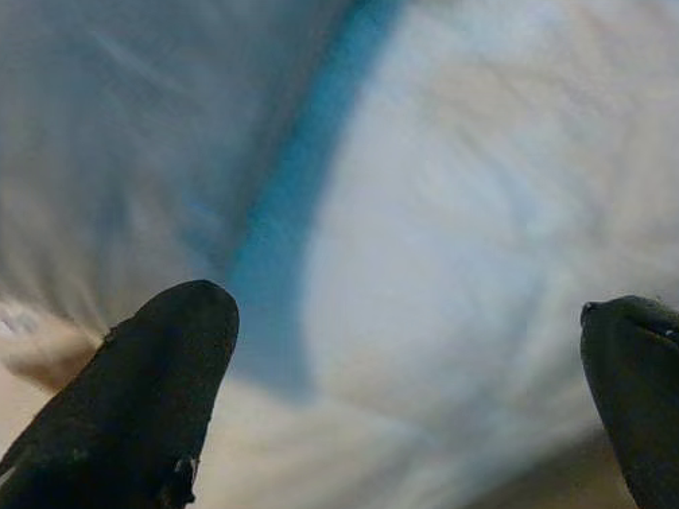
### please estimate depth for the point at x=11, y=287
220 millimetres

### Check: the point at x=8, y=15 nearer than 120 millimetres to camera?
nope

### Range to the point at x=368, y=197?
321 millimetres

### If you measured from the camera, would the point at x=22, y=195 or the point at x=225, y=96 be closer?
the point at x=22, y=195

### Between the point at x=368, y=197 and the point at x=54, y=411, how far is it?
265 millimetres

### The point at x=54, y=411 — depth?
66 millimetres

